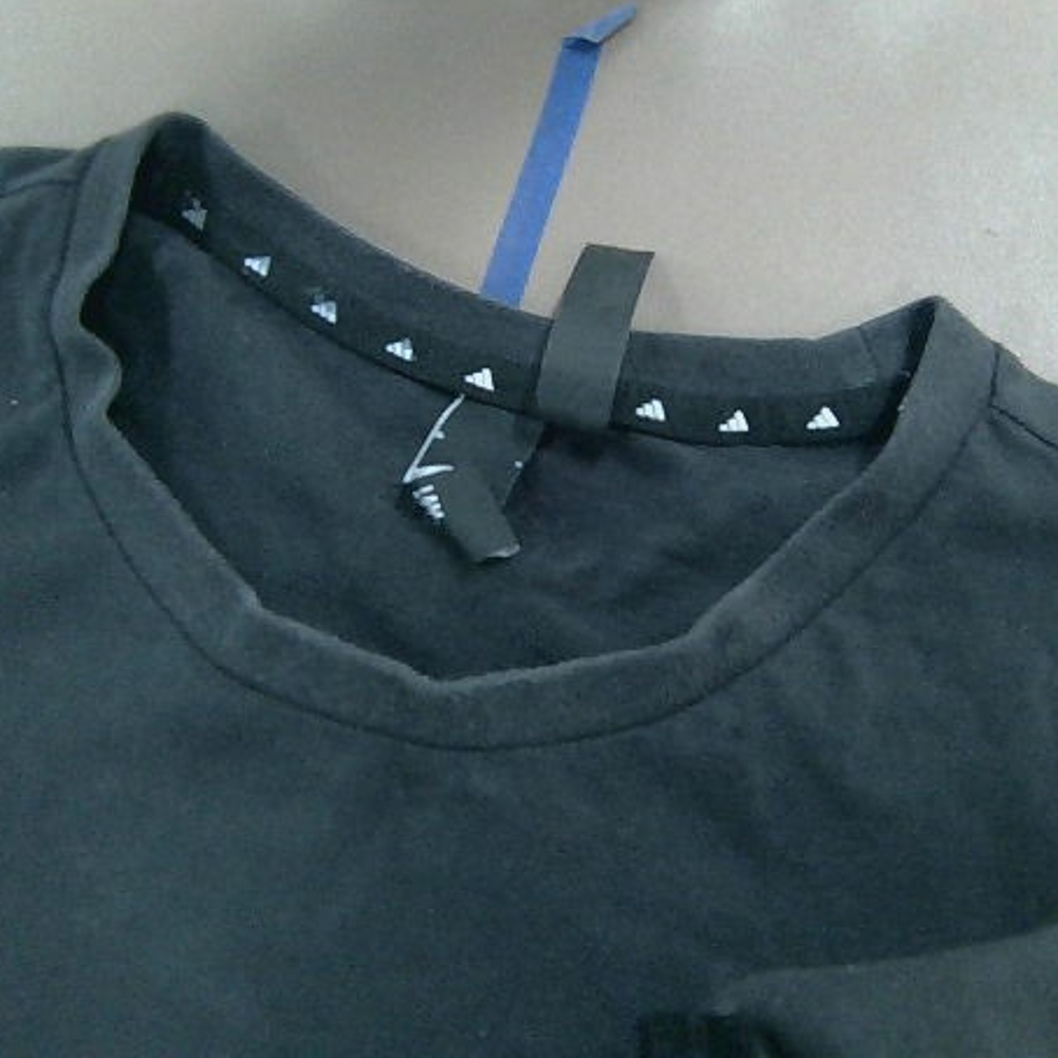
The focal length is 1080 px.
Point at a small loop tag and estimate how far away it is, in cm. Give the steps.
Pixel: (586, 336)
Opposite edges: (553, 325), (625, 344)
Span in the image = sqrt((625 - 553)^2 + (344 - 325)^2) = 74 px
Physical span ≈ 1.6 cm
Depth = focal length * physical span / span in the image = 1080 * 1.6 / 74 = 23.4 cm
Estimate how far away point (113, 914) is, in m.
0.210
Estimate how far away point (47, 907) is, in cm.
21.1
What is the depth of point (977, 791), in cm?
21.0
